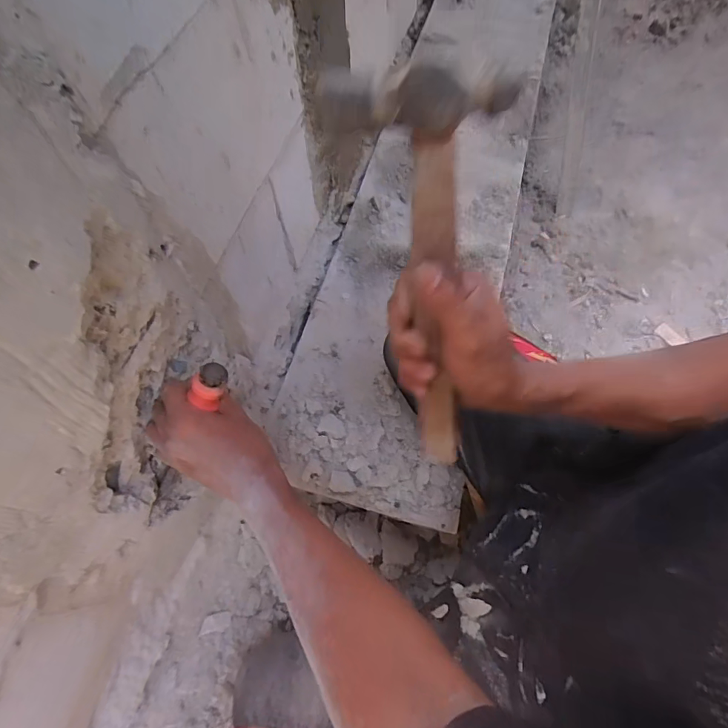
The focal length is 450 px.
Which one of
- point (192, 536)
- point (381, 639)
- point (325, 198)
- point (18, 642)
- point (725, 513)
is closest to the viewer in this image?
point (725, 513)

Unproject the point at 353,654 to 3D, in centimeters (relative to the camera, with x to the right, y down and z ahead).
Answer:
(-0.7, 18.4, 28.7)

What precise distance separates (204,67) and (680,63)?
1307 mm

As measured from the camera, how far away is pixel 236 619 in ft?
1.979

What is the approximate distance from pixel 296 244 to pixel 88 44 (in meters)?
0.432

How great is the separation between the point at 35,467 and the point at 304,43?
590 mm

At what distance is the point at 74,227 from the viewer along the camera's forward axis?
0.311 m

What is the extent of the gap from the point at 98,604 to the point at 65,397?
0.262m

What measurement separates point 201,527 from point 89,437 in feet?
0.931

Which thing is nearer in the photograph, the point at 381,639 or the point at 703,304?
the point at 381,639

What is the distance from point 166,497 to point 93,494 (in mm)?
122

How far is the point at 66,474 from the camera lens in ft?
1.154

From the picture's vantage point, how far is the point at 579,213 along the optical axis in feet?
3.179

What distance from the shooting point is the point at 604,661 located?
0.299 meters

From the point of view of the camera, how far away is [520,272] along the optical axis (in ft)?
3.092

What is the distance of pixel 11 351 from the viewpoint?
0.283 m

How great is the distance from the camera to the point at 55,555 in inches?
14.60

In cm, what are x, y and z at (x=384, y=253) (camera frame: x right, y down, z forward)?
(3.6, -19.5, 80.4)

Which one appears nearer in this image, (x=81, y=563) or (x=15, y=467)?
(x=15, y=467)

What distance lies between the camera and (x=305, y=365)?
70.6 centimetres

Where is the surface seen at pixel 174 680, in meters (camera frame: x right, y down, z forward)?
(-0.237, 0.396, 0.566)

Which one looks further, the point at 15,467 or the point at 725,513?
the point at 15,467

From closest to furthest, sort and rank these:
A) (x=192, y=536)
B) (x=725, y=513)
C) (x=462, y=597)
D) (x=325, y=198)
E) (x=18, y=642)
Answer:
(x=725, y=513), (x=18, y=642), (x=462, y=597), (x=192, y=536), (x=325, y=198)
